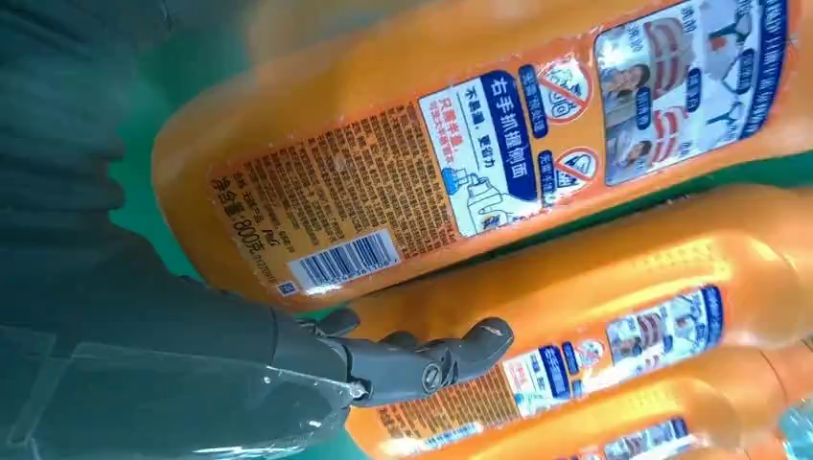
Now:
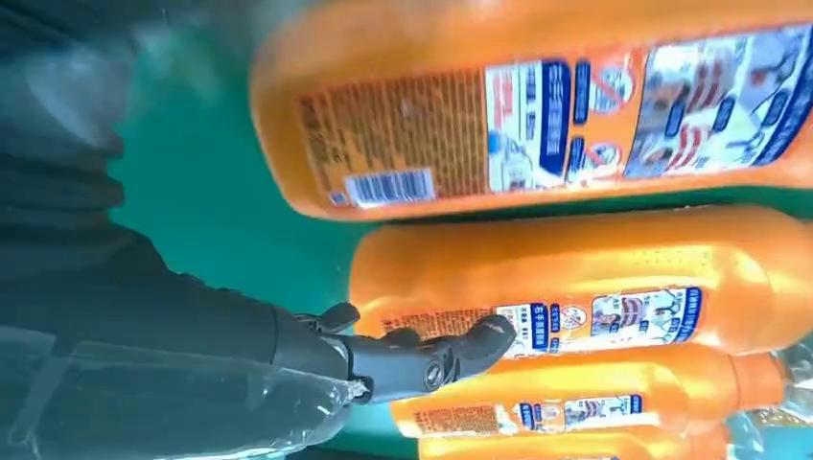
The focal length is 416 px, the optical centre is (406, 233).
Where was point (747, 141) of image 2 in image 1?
[726, 114]
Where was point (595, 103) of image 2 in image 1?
[552, 109]
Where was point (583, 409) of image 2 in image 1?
[625, 450]
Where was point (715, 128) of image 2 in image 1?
[689, 108]
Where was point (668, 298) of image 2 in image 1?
[686, 305]
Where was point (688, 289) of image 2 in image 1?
[704, 290]
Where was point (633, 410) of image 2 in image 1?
[678, 435]
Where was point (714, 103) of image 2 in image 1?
[680, 81]
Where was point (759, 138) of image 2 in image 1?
[738, 107]
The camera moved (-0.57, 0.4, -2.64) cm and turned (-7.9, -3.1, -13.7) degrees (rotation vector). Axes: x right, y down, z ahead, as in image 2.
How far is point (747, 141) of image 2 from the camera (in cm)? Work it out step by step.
Match in image 1: (726, 114)
Lens distortion: small
With the camera's turn undone = (726, 114) rotated by (7.9, 3.1, 13.7) degrees = (805, 133)
Parallax in x = 805 - 747 = 58 px
Pixels from centre = 805 - 406 = 399 px
Depth = (focal length * move right - pixels from centre * move ahead) / parallax = (416 * (-0.57) - 399 * (-2.64)) / 58 = (-237.12 - (-1053.36)) / 58 = 816.24 / 58 = 14.1 cm
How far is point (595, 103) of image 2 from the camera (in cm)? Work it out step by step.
Match in image 1: (552, 109)
Lens distortion: small
With the camera's turn undone = (552, 109) rotated by (7.9, 3.1, 13.7) degrees = (620, 85)
Parallax in x = 620 - 595 = 25 px
Pixels from centre = 620 - 406 = 214 px
Depth = (focal length * move right - pixels from centre * move ahead) / parallax = (416 * (-0.57) - 214 * (-2.64)) / 25 = (-237.12 - (-564.96)) / 25 = 327.84 / 25 = 13.1 cm
